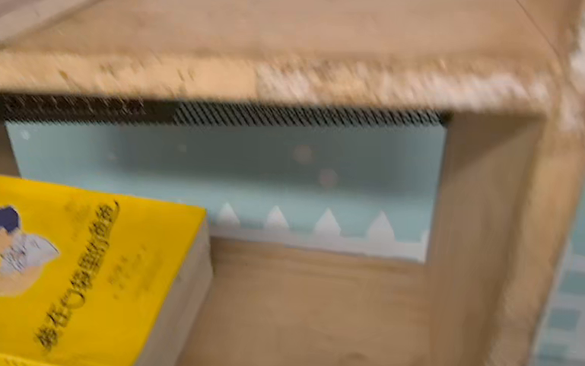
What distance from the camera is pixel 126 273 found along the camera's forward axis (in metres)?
0.310

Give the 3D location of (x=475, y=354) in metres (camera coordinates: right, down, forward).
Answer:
(0.073, 0.067, 0.221)

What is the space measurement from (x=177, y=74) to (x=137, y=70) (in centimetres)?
1.5

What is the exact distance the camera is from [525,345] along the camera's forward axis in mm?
196

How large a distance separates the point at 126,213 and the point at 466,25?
0.844ft

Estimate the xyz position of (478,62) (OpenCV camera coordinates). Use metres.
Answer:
(0.051, -0.032, 0.155)

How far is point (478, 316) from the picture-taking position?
0.733ft

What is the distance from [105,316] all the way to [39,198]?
0.134m

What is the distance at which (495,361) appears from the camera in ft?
0.663

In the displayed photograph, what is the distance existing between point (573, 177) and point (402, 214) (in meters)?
0.433

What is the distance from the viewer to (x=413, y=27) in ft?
0.610

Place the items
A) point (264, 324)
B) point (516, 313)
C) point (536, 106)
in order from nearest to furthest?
point (536, 106)
point (516, 313)
point (264, 324)

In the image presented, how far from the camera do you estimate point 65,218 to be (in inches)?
13.84

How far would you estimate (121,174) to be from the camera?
613 mm

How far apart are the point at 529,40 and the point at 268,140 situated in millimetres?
419

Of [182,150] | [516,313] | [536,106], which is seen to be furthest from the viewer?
[182,150]

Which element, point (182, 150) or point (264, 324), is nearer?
point (264, 324)

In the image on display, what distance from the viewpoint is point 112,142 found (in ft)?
1.954

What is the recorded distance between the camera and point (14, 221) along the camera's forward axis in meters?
0.346

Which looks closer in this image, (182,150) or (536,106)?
(536,106)

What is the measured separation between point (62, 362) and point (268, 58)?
0.194m

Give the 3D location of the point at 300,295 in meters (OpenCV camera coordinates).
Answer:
(0.003, 0.081, 0.391)
